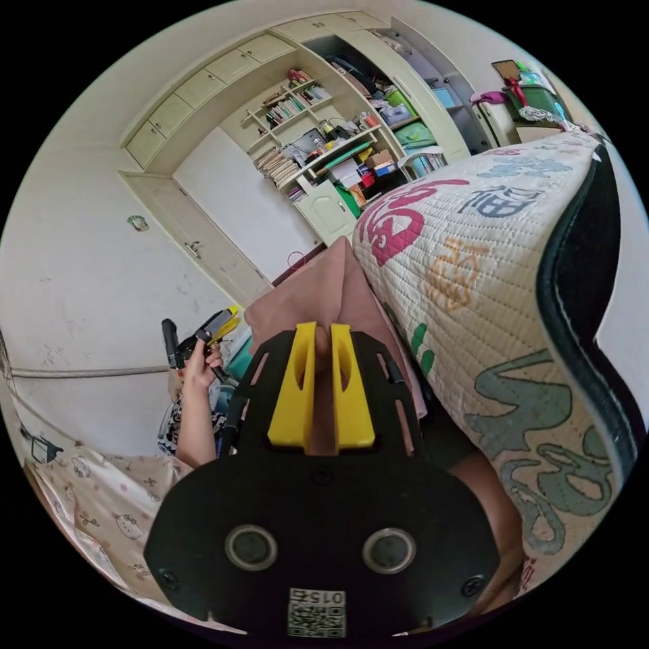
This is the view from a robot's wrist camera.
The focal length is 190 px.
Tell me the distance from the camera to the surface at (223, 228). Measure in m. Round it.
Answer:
2.6
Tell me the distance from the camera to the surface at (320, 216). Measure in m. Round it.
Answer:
2.1
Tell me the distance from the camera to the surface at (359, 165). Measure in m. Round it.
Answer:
2.0
